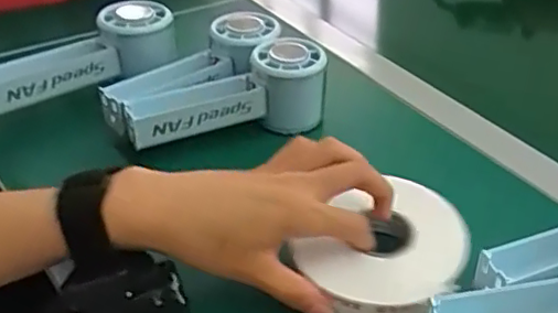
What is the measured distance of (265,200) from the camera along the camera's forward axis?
0.34 m

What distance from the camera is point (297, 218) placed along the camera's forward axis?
34.6 cm

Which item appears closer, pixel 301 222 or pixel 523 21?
pixel 301 222

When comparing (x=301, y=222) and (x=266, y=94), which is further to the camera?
(x=266, y=94)

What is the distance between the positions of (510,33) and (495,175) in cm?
48.4

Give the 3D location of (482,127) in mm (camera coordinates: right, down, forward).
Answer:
(176, -25, 532)

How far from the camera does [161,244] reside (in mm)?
352

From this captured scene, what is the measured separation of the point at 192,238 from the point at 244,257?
0.03 meters

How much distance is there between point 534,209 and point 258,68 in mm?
233

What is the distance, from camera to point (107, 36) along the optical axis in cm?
54.2

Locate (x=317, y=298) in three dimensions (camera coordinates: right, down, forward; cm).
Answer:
(2.2, 7.8, 35.9)

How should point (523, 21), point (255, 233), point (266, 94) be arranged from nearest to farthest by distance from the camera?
point (255, 233)
point (266, 94)
point (523, 21)

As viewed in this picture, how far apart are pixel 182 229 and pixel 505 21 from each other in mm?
678

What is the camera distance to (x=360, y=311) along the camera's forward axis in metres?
0.35

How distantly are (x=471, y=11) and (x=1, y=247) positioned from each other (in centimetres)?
70.2

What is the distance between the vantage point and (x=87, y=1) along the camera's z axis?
27.42 inches

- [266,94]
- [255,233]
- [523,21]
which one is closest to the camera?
[255,233]

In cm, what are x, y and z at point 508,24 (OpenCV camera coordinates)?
(32.8, -18.9, 86.5)

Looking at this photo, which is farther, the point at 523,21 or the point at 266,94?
the point at 523,21

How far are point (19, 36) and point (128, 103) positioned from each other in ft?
0.77

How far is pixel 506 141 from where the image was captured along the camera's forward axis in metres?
0.51

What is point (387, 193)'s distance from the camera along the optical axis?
0.38 metres

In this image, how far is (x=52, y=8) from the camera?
67.8 cm
